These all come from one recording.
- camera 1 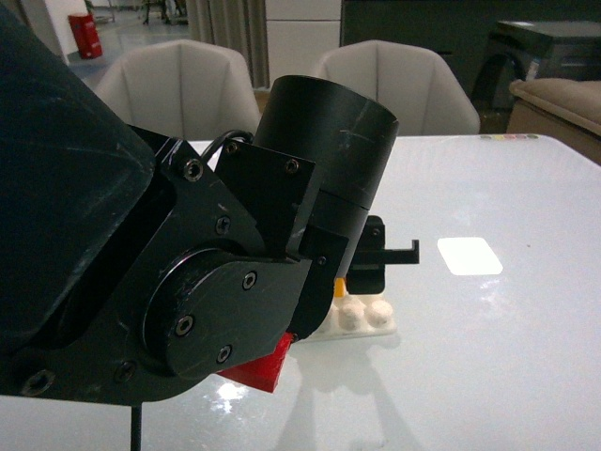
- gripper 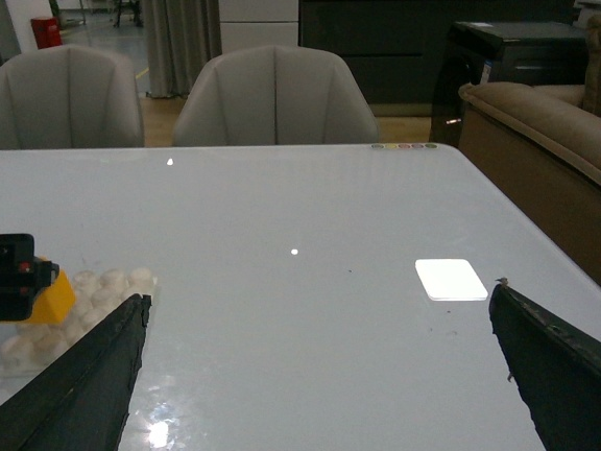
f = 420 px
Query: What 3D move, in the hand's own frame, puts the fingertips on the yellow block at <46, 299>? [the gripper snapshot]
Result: Left by 20 cm; down by 18 cm; forward by 20 cm.
